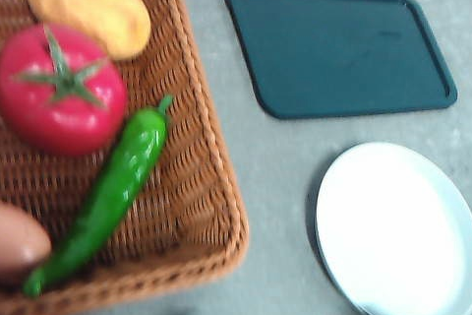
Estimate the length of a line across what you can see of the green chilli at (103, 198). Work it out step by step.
Actual size ≈ 2.8 cm
Edge pixels: (92, 190), (126, 213)
Size in pixels = √((126 - 92)² + (213 - 190)²) = 41 px
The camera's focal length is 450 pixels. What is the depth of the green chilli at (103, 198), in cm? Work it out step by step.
Depth = focal length · actual size / size in pixels = 450 · 2.8 / 41 = 30.7 cm
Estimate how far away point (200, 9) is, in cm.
45.1
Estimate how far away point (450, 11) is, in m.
0.62
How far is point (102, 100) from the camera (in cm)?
29.2
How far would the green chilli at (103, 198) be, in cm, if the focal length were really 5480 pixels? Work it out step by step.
Depth = focal length · actual size / size in pixels = 5480 · 2.8 / 41 = 374.2 cm
